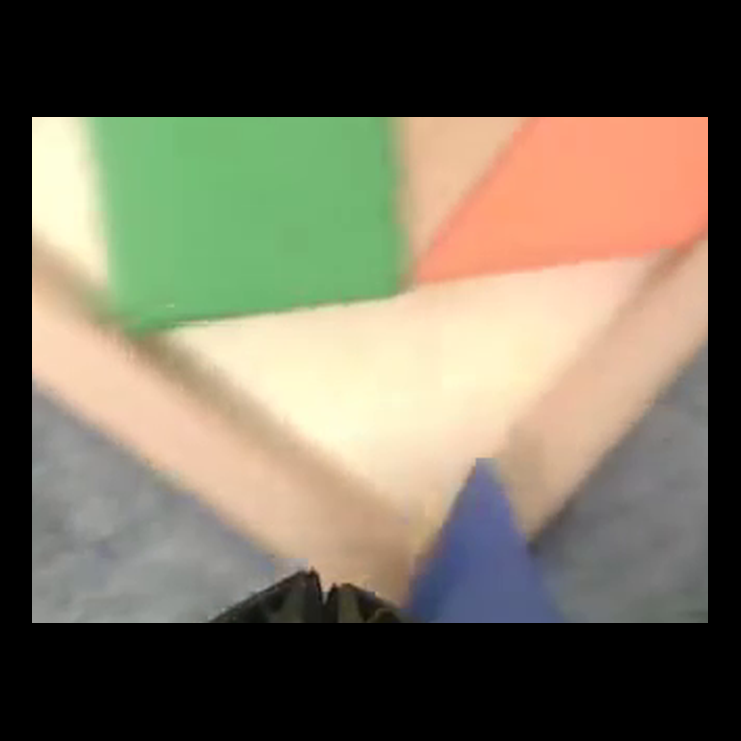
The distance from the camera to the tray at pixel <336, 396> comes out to 13.0 centimeters.
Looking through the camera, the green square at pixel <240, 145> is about 11.9 centimeters away.
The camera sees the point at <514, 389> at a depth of 13.0 centimeters.
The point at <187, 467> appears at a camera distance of 12.7 centimeters.
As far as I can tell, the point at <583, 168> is 12.2 centimeters from the camera.
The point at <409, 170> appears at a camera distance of 12.3 centimeters.
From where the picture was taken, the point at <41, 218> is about 12.4 centimeters away.
